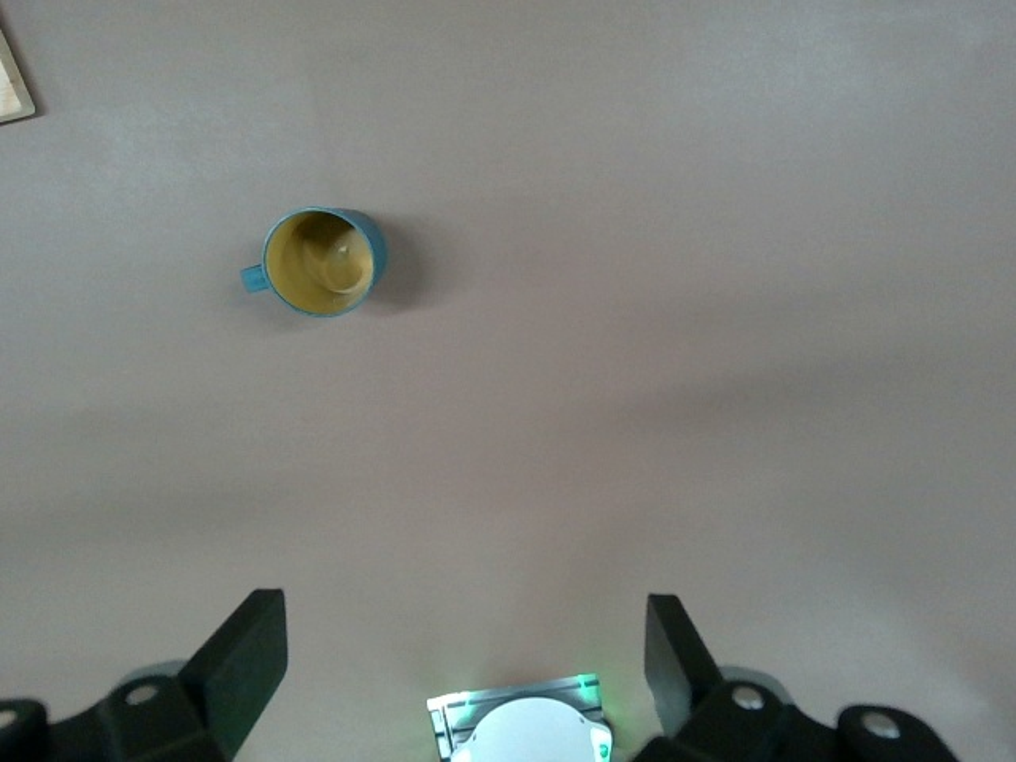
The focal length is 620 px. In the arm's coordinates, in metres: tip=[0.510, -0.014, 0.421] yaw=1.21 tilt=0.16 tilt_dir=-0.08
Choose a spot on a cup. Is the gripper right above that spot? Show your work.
Cup: pixel (323, 264)
Spot straight below the gripper: (475, 327)
Gap right in the picture ≈ -0.134 m
Gap up in the picture ≈ 0.061 m
Picture right, in the arm's axes = (cos(yaw), sin(yaw)) = (cos(1.21), sin(1.21)) = (0.353, 0.936)
Picture up, in the arm's axes = (-sin(yaw), cos(yaw)) = (-0.936, 0.353)
Move = gap right · picture right + gap up · picture up = -0.134 · (0.353, 0.936) + 0.061 · (-0.936, 0.353) = (-0.104, -0.104) m
New position = tip + move = (0.510, -0.014) + (-0.104, -0.104) = (0.406, -0.118) m
Distance to move = √((-0.104)² + (-0.104)²) = 0.147 m
Lined up (within 0.02 m)? 0.147 ≥ 0.02, so no
